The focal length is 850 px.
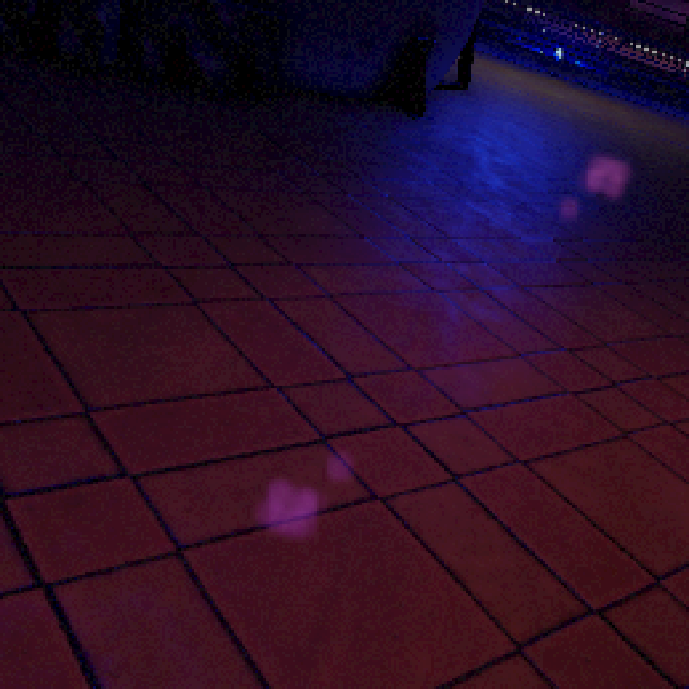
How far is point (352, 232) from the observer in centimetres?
648

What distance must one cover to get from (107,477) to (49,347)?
968 millimetres

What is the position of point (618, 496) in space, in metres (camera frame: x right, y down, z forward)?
(1.37, 0.74, 4.05)

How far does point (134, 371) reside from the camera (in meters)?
4.07

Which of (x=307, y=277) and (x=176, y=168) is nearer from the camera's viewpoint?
(x=307, y=277)

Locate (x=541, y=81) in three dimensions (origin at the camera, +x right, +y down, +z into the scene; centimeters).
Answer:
(462, -609, 1898)

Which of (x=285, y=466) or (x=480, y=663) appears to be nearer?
(x=480, y=663)

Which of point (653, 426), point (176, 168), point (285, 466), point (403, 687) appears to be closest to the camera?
point (403, 687)

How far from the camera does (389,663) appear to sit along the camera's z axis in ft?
9.32

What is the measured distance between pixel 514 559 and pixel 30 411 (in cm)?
204

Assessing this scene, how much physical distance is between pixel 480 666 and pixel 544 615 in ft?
1.36

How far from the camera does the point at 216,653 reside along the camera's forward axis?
2.74m

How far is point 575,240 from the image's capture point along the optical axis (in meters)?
7.89

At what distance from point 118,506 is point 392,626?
42.4 inches

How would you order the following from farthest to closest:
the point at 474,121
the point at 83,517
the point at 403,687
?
the point at 474,121, the point at 83,517, the point at 403,687

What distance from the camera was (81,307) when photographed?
4478 millimetres

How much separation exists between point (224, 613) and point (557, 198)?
7.36 metres

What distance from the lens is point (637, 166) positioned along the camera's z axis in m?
12.5

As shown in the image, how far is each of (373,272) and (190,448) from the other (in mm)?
2545

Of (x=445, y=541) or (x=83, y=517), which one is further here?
(x=445, y=541)

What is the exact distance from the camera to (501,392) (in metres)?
4.74

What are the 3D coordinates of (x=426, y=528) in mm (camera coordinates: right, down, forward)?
(362, 751, 3511)

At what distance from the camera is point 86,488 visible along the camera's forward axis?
3.30 metres
